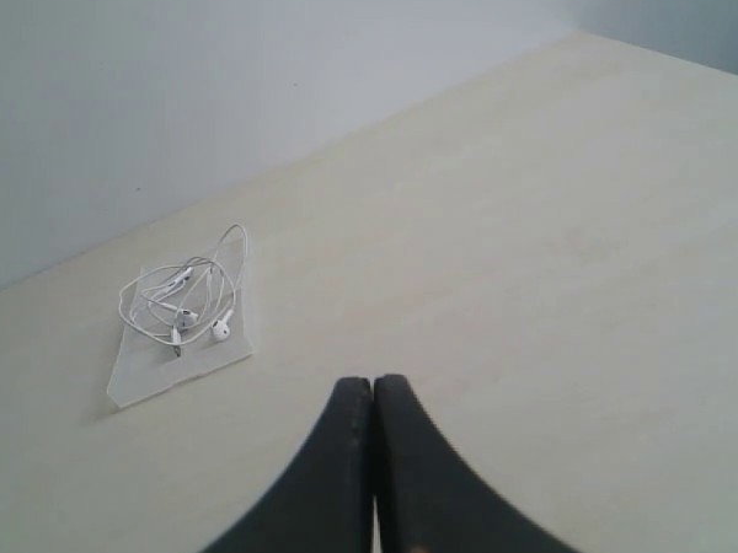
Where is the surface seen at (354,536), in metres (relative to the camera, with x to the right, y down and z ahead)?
(-0.002, 0.029, 0.069)

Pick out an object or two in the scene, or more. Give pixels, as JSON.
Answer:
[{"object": "clear case", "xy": [154, 375]}, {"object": "white earphone cable", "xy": [180, 299]}]

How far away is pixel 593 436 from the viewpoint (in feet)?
1.010

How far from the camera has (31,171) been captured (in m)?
0.632

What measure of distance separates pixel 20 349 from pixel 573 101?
576 millimetres

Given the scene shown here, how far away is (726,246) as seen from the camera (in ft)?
1.241

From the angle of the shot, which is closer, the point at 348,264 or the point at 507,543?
the point at 507,543

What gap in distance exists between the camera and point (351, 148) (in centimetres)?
67.7

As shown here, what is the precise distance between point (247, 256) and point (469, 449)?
306mm

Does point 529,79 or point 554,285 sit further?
point 529,79

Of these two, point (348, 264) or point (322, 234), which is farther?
point (322, 234)

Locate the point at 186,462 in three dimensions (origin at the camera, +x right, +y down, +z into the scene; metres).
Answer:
(-0.114, 0.117, 0.386)

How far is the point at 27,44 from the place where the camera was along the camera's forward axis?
56.4 cm

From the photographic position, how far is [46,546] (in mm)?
372

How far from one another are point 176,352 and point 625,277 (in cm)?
33.0

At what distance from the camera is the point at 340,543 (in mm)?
67

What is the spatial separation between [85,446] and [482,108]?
488 millimetres

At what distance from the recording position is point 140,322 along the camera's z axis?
52.8 cm
